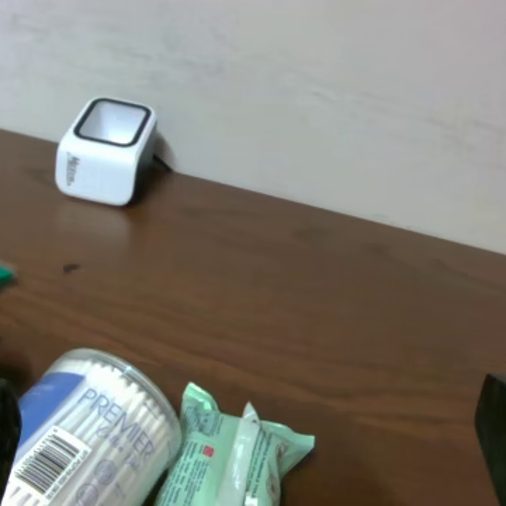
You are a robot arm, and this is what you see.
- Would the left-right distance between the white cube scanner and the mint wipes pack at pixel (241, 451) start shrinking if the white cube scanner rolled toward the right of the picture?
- yes
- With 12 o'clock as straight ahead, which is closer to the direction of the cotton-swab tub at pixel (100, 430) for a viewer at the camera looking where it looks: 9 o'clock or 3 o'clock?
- 9 o'clock
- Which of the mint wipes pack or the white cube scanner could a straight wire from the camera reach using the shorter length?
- the mint wipes pack
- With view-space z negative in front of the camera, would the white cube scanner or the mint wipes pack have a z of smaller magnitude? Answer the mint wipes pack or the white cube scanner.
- the mint wipes pack
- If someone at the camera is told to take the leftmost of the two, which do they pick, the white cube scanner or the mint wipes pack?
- the white cube scanner
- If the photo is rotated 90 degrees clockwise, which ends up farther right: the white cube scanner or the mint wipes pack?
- the white cube scanner
